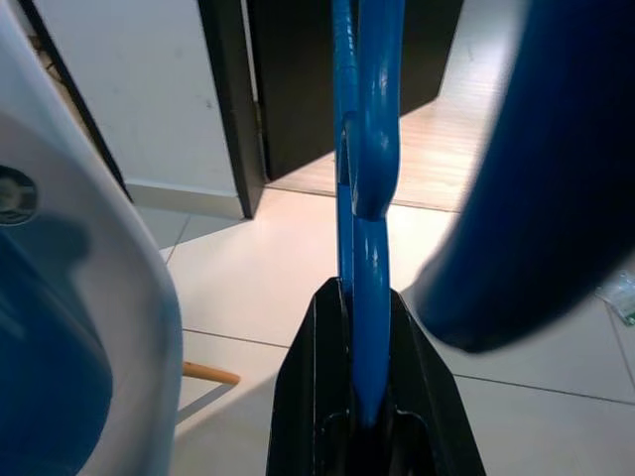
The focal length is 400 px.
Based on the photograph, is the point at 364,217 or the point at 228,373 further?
the point at 228,373

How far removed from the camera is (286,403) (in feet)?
0.23

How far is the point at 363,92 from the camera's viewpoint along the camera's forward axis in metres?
0.06

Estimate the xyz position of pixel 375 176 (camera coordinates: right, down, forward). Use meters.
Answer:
(0.009, -0.009, 0.063)

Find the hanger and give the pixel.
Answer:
(361, 199)

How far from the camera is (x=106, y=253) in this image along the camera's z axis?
402mm

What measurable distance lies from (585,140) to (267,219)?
1.07 metres

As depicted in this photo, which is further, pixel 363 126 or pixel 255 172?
pixel 255 172

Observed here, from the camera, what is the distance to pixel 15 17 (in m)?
0.33

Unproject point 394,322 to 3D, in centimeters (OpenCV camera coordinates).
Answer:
(1.5, 1.8, 8.1)

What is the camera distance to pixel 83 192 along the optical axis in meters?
0.37

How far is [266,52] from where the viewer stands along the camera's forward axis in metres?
0.94

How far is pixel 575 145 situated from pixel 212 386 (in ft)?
2.85

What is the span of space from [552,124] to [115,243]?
0.41 metres

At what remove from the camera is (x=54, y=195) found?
350 millimetres

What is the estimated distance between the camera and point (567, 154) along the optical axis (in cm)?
9.7

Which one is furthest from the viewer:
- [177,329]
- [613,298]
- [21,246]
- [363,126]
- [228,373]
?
[613,298]

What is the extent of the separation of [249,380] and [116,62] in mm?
730
